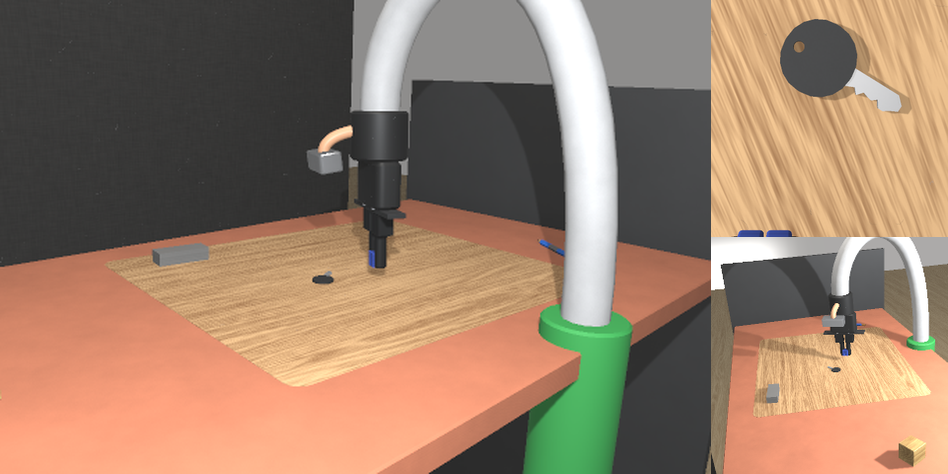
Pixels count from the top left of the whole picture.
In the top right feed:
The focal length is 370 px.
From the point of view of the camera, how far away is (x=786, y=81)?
13.7 centimetres

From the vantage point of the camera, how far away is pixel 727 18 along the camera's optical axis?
0.13m

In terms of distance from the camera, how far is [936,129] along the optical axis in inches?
5.63

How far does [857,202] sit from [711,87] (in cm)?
7.1

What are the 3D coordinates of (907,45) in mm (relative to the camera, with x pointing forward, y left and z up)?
(138, -28, 26)

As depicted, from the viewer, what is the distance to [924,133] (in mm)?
143

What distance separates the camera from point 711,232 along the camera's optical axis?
0.476 ft

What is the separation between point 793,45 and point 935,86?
5.4 centimetres

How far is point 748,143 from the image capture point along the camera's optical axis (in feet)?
0.46

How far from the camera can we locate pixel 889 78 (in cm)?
13.9

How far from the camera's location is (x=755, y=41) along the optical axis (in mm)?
135

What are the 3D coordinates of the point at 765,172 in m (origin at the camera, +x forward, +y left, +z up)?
(0.142, 0.025, -0.021)
